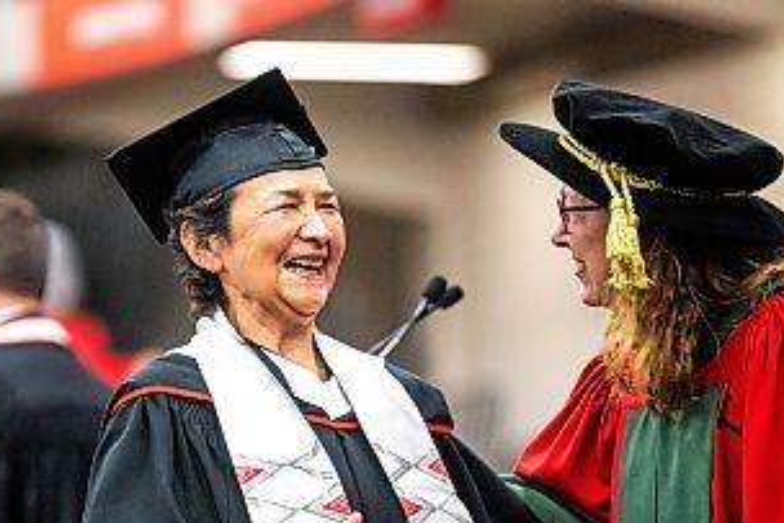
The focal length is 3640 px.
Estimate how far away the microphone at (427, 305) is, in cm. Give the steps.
Edge pixels: (369, 353), (459, 284)
True span parallel to the image plane ~ 21.1 cm
Span in pixels = sqrt((459 - 369)**2 + (353 - 284)**2) = 113 px
Depth = focal length * true span / span in pixels = 3640 * 21.1 / 113 = 679.7 cm
